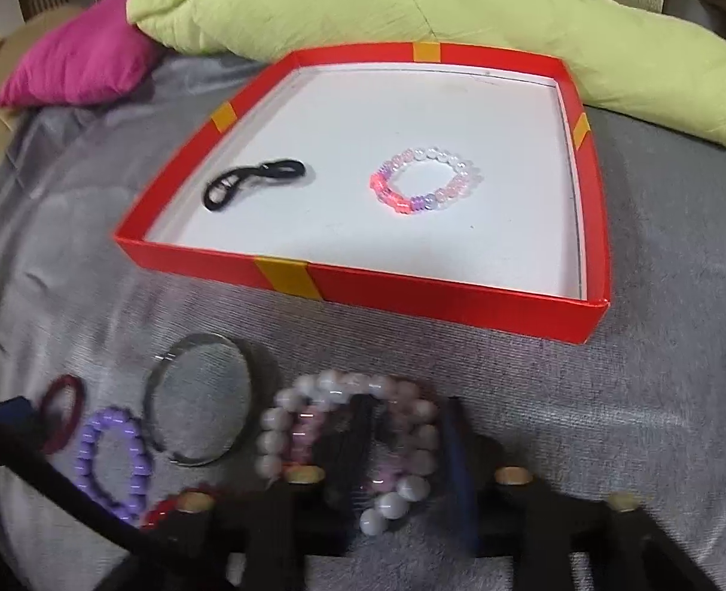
Measured from the camera, the farther of the spot at 684,513 and the spot at 137,345 is the spot at 137,345.
As the crow flies, the spot at 553,344 to the spot at 137,345 is 20.7 centimetres.
Of the spot at 242,45 and the spot at 371,541, the one farther from the camera is the spot at 242,45.
The spot at 553,344 lies at roughly 13.8 centimetres from the camera.
The distance between the lens and the spot at 688,248 is 15.8 centimetres.
